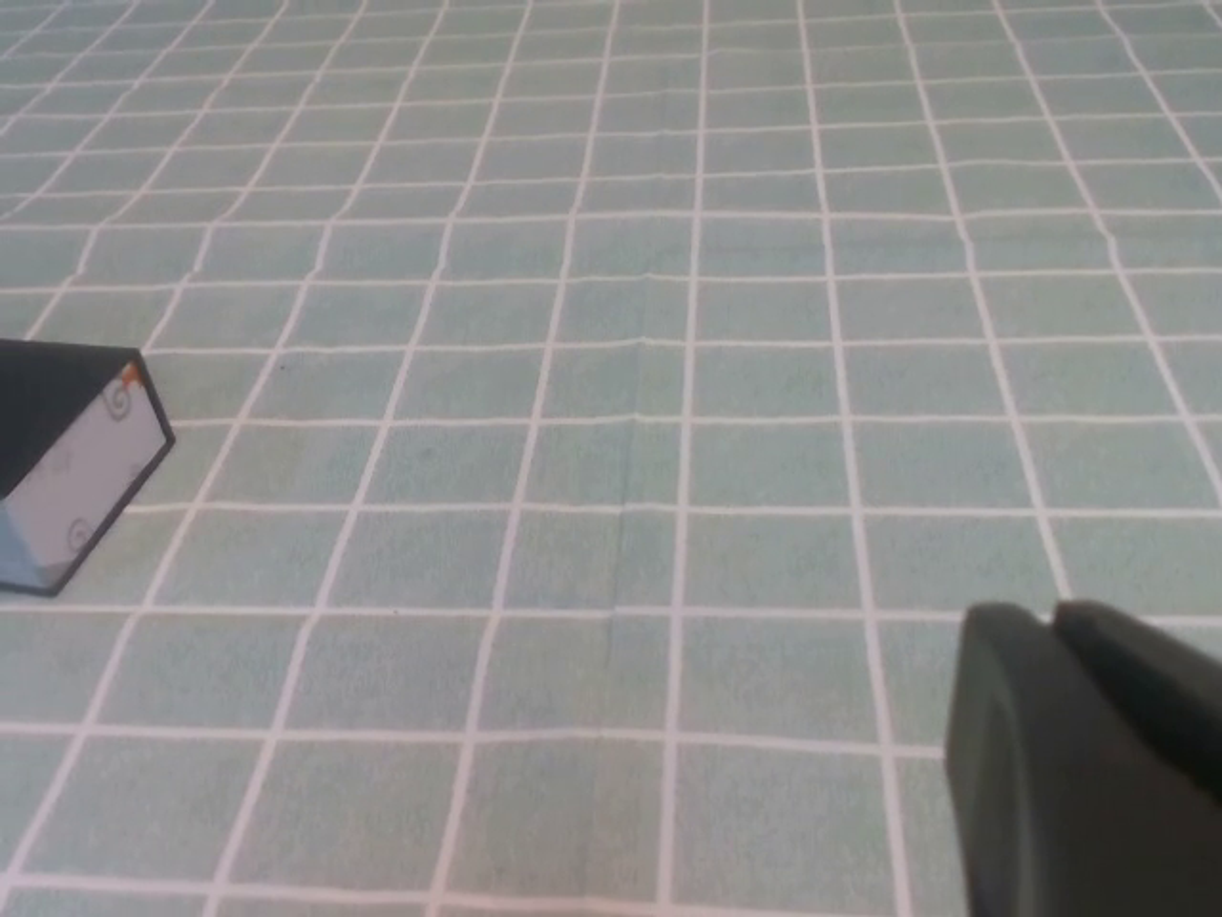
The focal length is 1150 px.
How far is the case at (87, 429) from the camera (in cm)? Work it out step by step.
Actual span ≈ 6.4 cm
Opposite edges: (87, 346), (87, 554)
Span in the image = 554 − 346 = 208 px
Depth = focal length × actual span ÷ span in the image = 1150 × 6.4 ÷ 208 = 35.4 cm
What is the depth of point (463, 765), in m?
0.270
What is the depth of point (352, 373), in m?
0.391
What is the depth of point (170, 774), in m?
0.275
